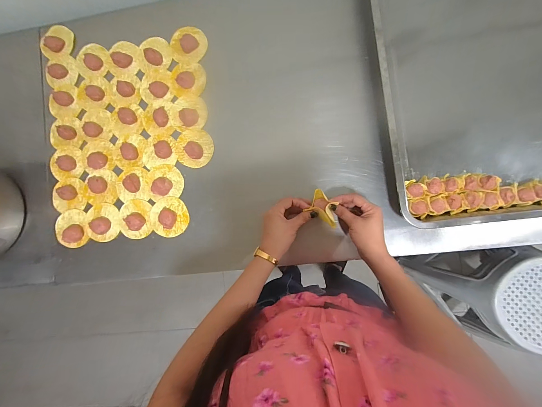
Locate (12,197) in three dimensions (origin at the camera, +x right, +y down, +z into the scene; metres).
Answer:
(-0.562, -0.014, 0.528)

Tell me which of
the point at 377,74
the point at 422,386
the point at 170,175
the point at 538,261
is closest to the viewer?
the point at 422,386

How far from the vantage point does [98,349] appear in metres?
1.734

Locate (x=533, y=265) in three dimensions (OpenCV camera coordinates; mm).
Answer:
(773, 183, 715)

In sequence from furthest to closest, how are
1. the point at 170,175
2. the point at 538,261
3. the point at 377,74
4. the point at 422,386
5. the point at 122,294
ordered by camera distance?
1. the point at 122,294
2. the point at 538,261
3. the point at 170,175
4. the point at 377,74
5. the point at 422,386

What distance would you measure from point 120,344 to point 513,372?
2.358 meters

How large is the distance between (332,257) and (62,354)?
7.007ft

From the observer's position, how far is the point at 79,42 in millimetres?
560

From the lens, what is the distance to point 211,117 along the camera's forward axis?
1.738ft

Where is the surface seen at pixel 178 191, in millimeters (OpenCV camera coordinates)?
(-198, -26, 519)

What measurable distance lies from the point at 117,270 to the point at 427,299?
59.5 centimetres

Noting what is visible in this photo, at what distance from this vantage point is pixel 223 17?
1.708ft

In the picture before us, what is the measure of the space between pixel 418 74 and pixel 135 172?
2.499 feet

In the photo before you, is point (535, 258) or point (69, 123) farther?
point (535, 258)

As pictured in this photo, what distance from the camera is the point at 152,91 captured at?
0.520 metres

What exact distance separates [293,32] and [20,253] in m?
0.815

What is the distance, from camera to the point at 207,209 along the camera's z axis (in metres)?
0.525

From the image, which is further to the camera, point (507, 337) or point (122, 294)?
point (122, 294)

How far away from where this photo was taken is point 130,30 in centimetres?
57.1

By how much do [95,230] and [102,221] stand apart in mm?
22

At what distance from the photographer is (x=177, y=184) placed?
52.0 cm

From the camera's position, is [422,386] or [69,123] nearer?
[422,386]

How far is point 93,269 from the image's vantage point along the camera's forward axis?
0.550 metres
